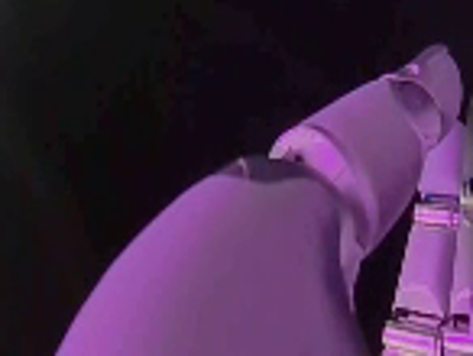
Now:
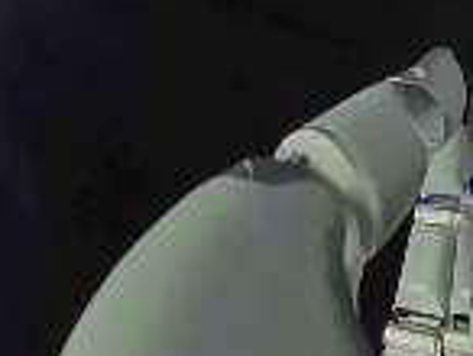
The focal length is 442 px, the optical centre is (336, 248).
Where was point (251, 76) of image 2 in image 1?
[255, 61]
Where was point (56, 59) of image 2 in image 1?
[60, 50]
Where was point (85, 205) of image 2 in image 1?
[91, 195]
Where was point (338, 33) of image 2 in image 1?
[343, 16]
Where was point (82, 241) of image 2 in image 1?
[89, 231]
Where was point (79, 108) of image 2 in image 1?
[83, 98]
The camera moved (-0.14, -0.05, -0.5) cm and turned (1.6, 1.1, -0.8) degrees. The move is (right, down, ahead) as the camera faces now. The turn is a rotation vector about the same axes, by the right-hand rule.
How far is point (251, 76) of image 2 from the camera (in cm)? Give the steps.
Match in image 1: (255, 61)
Lens distortion: too large to triangulate
Depth by eye ≈ 72.8 cm
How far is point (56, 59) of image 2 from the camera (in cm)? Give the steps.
Match in image 1: (60, 50)
Lens distortion: too large to triangulate
Depth by eye ≈ 85.2 cm
